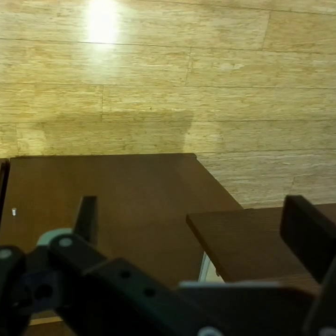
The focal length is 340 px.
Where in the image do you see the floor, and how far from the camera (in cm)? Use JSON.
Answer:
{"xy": [152, 100], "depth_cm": 124.8}

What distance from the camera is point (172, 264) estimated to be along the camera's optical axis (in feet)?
2.604

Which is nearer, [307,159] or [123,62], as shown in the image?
[123,62]

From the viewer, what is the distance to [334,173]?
5.527 ft

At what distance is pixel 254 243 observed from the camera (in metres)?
0.544

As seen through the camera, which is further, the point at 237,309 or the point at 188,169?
the point at 188,169

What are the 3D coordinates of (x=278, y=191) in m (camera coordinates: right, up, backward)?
(0.498, -0.107, -1.628)

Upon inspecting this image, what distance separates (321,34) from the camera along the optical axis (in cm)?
133.6

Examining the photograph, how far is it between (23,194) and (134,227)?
35.2cm

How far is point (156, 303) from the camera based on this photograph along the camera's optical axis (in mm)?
81

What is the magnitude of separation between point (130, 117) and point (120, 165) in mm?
185

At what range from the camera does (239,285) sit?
3.92 inches

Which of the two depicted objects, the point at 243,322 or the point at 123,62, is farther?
the point at 123,62

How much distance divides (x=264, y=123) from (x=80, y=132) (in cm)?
73.6

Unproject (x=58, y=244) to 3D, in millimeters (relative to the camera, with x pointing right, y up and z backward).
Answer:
(-36, -26, -110)

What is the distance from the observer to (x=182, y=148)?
1376 millimetres

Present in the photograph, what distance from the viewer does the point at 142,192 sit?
106.7 cm

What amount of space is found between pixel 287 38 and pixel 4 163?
1.107 m
